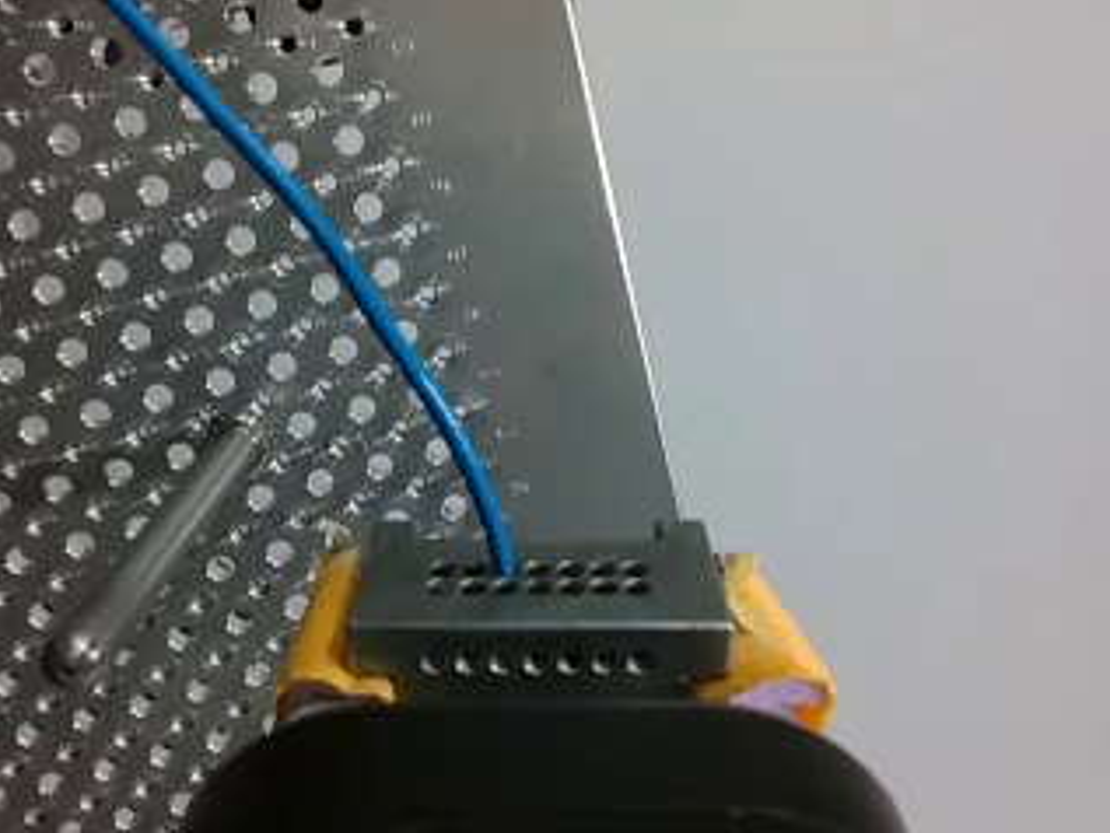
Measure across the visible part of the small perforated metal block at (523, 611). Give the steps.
True span ≈ 4.0 cm
Edges: (351, 614), (725, 609)
Span in the image = √((725 − 351)² + (614 − 609)²) = 374 px
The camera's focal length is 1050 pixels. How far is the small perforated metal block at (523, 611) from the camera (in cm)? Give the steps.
Distance from the camera = focal length × true span ÷ span in the image = 1050 × 4.0 ÷ 374 = 11.2 cm
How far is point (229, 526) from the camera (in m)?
0.346
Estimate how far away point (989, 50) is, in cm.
32.9
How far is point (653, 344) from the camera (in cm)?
34.3
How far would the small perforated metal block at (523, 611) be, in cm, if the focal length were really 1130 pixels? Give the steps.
Distance from the camera = focal length × true span ÷ span in the image = 1130 × 4.0 ÷ 374 = 12.1 cm
